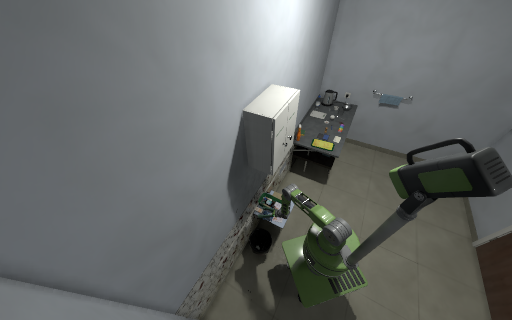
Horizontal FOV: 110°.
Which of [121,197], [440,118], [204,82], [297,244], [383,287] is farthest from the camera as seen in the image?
[440,118]

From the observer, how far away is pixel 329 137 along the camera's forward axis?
242.2 cm

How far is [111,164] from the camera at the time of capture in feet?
1.864

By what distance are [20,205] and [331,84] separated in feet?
10.999

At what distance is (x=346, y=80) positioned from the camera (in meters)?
2.797

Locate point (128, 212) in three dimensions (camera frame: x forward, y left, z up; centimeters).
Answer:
(67.7, 47.5, -19.5)

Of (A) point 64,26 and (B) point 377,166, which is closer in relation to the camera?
(A) point 64,26

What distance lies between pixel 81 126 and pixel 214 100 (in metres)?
0.520

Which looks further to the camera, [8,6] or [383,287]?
[383,287]

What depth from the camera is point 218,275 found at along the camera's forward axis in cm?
175.0

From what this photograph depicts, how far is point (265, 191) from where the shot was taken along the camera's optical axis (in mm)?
2180

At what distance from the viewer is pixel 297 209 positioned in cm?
254.8

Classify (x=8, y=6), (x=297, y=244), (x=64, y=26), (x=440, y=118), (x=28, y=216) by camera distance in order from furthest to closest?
(x=440, y=118)
(x=297, y=244)
(x=28, y=216)
(x=64, y=26)
(x=8, y=6)

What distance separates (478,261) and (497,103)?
184.2cm

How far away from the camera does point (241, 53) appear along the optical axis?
3.078ft

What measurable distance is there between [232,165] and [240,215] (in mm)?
688

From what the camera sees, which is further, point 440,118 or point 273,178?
point 440,118

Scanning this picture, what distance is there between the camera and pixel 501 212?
6.459ft

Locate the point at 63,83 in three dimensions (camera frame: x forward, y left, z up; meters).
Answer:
(0.418, 0.442, 0.176)

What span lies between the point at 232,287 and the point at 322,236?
1365 mm

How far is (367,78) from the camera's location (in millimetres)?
2644

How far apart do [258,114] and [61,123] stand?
2.723 ft

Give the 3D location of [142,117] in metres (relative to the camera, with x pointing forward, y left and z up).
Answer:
(0.603, 0.376, 0.141)
